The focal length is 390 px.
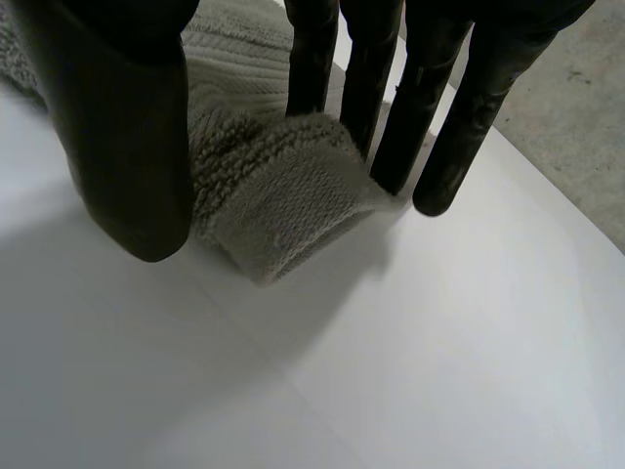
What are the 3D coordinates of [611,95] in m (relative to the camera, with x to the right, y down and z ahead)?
(0.374, -0.168, 0.471)

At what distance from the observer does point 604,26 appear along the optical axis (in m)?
0.451

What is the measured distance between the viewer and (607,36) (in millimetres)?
453

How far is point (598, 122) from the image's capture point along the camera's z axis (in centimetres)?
48.8

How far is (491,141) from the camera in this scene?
1.613 ft

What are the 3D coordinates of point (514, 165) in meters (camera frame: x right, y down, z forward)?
(0.256, -0.082, 0.478)

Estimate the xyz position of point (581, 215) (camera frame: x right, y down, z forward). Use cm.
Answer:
(37.1, -2.2, 51.9)

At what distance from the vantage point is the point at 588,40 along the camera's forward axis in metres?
0.462

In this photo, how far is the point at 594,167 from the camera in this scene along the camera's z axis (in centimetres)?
50.8

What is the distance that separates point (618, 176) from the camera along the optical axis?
499 mm

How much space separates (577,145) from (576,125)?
26 millimetres

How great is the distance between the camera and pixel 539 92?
0.505 metres

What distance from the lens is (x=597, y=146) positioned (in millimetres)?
498
